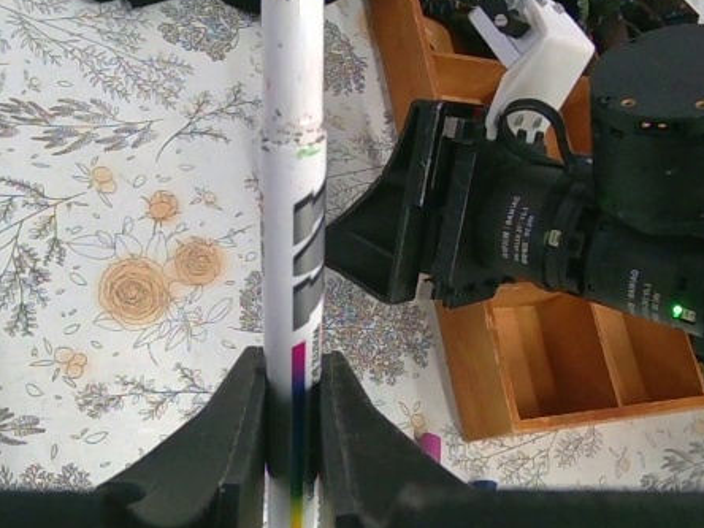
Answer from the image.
How far from the camera would you say the white pen at (292,205) is in mm? Answer in a sentence.
The depth is 100 millimetres.

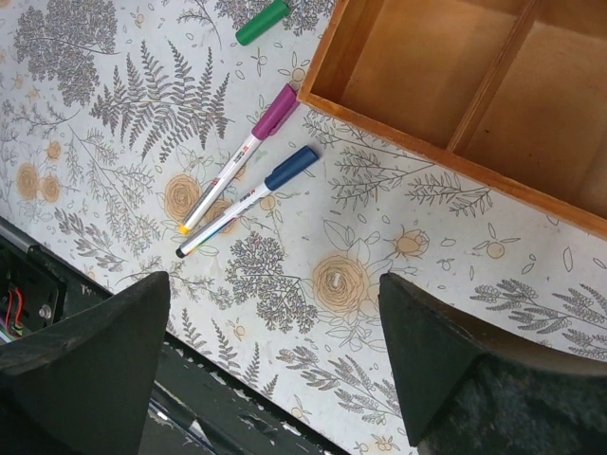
How far from the camera would you say the magenta cap at (275,112) is in mm? Answer in a sentence.
The depth is 283 millimetres.

